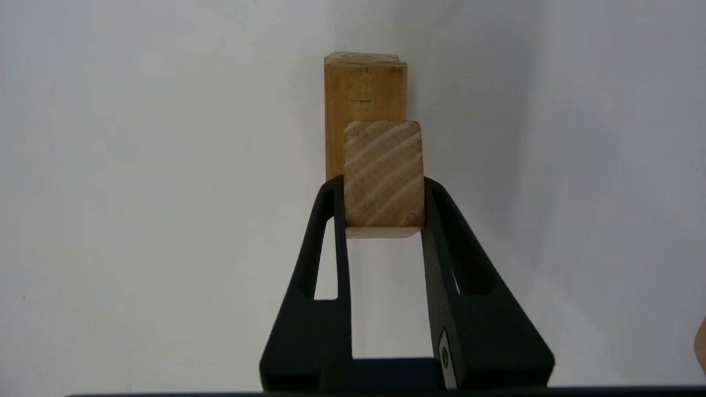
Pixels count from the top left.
(1) Let's figure out how wide the striped-grain triangular wooden block is. Measure in millimetres. Number only.
Solution: 24
(2) What is the depth value of the striped-grain triangular wooden block (millimetres)? Number only.
Solution: 109
(3) How far apart are the smooth stacked blocks at (364, 94) and the striped-grain triangular wooden block at (384, 173) in real space, point to point (millimetres)? Number only.
Solution: 35
